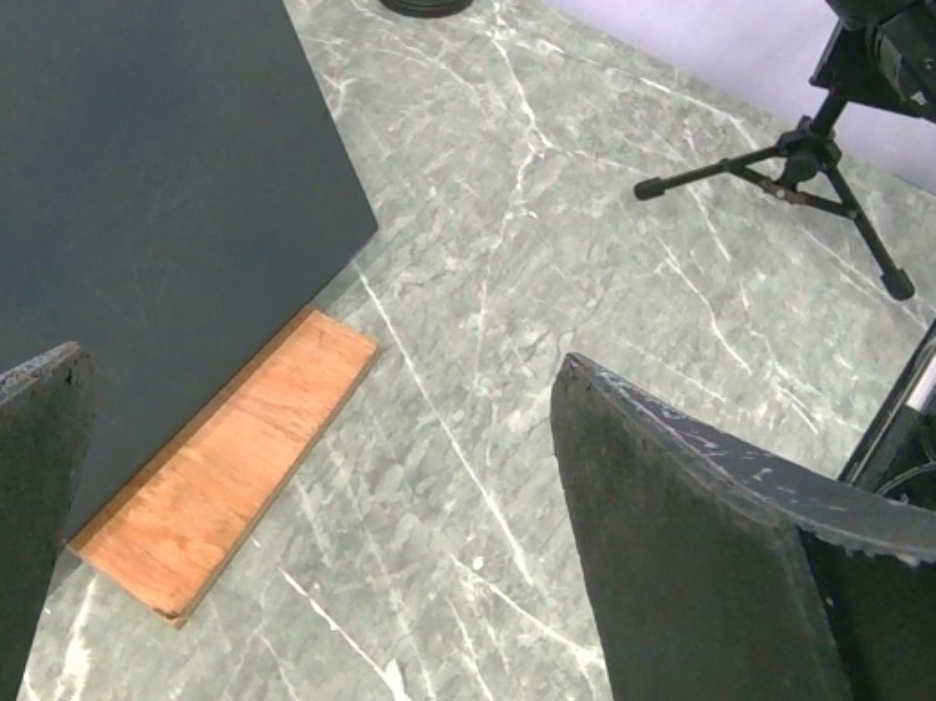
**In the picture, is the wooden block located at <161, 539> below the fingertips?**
Yes.

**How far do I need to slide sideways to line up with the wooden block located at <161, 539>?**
The TCP must translate sideways to align with the wooden block located at <161, 539>, by 10.8 cm left.

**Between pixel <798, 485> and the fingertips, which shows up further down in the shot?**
Pixel <798, 485> is further down in the shot.

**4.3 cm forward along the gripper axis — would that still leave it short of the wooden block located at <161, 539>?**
Yes.

